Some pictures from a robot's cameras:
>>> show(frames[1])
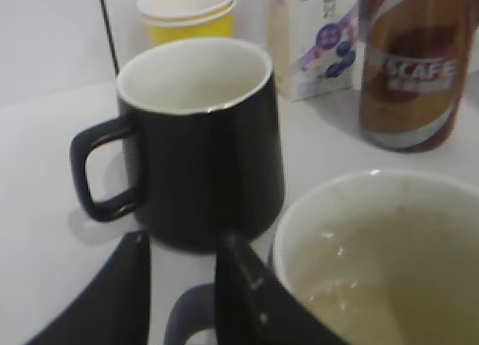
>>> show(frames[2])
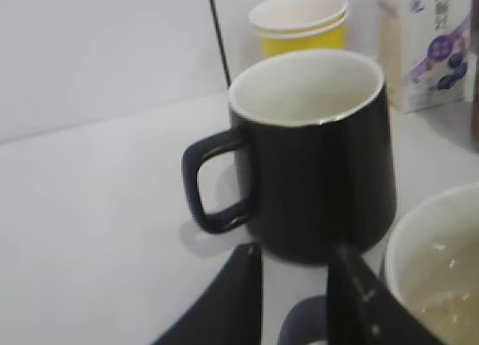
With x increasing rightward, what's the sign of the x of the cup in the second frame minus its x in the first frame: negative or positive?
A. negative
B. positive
B. positive

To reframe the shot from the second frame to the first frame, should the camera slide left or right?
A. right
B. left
A. right

